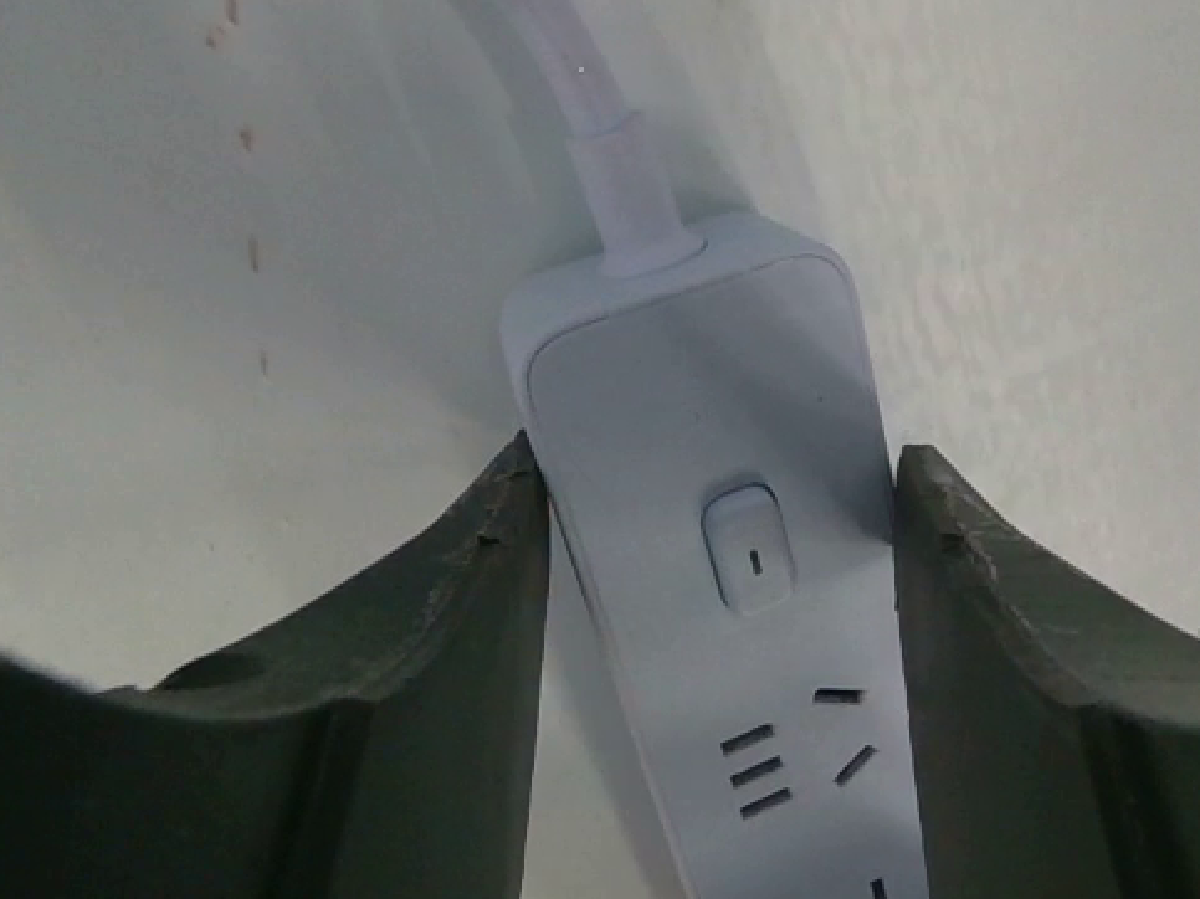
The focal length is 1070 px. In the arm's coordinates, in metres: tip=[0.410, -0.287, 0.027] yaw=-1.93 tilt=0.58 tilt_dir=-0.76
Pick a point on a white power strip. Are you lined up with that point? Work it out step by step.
White power strip: pixel (691, 368)
Spot straight below the gripper: (736, 470)
Offset right in the image ≈ -0.008 m
Offset up in the image ≈ 0.019 m
Image right, in the arm's axes = (cos(yaw), sin(yaw)) = (cos(-1.93), sin(-1.93)) = (-0.352, -0.936)
Image up, in the arm's axes = (-sin(yaw), cos(yaw)) = (0.936, -0.352)
Move = offset right · image right + offset up · image up = -0.008 · (-0.352, -0.936) + 0.019 · (0.936, -0.352) = (0.021, 0.001) m
Goal = tip + move = (0.410, -0.287) + (0.021, 0.001) = (0.431, -0.286) m
Distance to move = √(0.021² + 0.001²) = 0.021 m
Lined up (within 0.02 m)? 0.021 ≥ 0.02, so no
